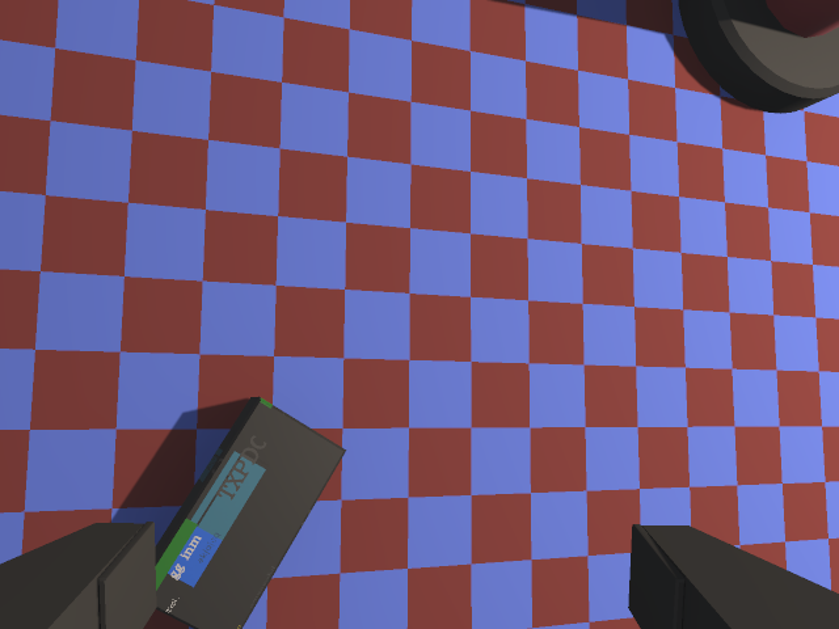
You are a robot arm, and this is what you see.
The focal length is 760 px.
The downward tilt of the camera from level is 69 deg.
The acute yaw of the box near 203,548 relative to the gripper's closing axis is 59 deg.
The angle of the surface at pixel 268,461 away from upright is 90 deg.
